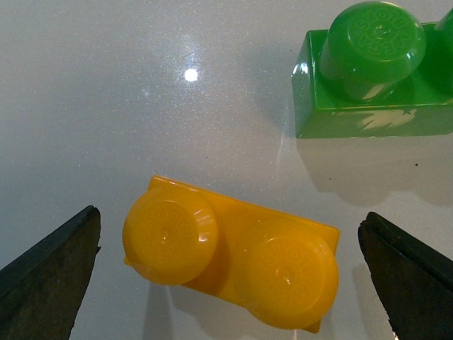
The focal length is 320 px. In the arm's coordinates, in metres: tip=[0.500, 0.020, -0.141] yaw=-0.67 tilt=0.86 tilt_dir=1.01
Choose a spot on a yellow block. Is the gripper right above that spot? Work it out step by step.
Yellow block: at (220, 248)
Going straight down, the gripper lands at: (227, 219)
Error right in the picture ≈ -0.002 m
Error up in the picture ≈ -0.009 m
Picture right, in the arm's axes = (cos(yaw), sin(yaw)) = (cos(-0.67), sin(-0.67)) = (0.784, -0.621)
Picture up, in the arm's axes = (-sin(yaw), cos(yaw)) = (0.621, 0.784)
Move = error right * picture right + error up * picture up = -0.002 * (0.784, -0.621) + (-0.009) * (0.621, 0.784) = (-0.007, -0.006) m
Target = tip + move = (0.500, 0.020) + (-0.007, -0.006) = (0.493, 0.014) m
Length of the move = sqrt((-0.007)^2 + (-0.006)^2) = 0.009 m
Lined up (within 0.02 m)? 0.009 < 0.02, so yes
